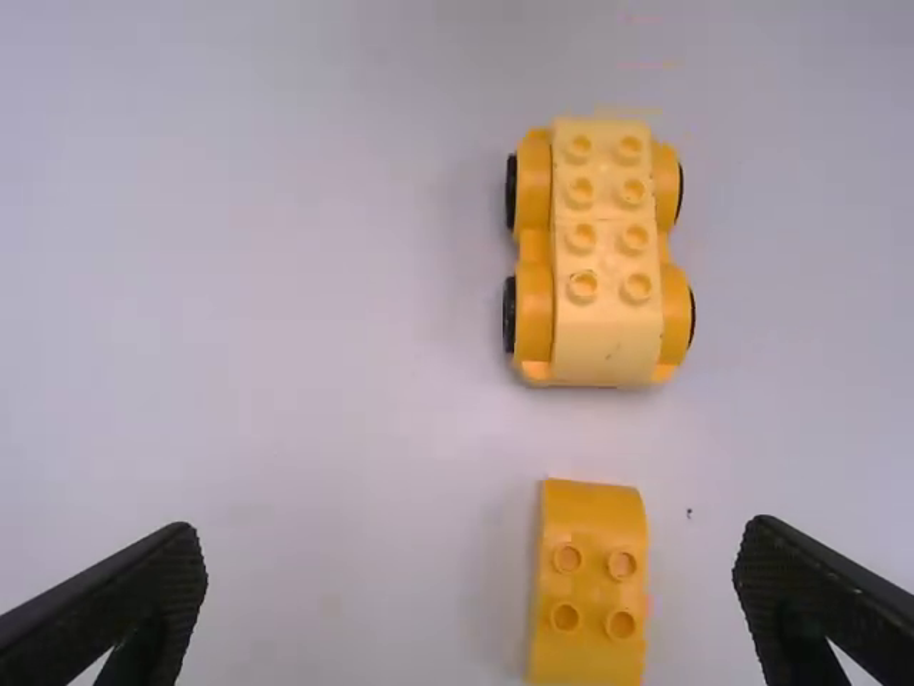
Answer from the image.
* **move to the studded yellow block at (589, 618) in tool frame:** Right 3.4 centimeters, down 6.7 centimeters and forward 3.9 centimeters
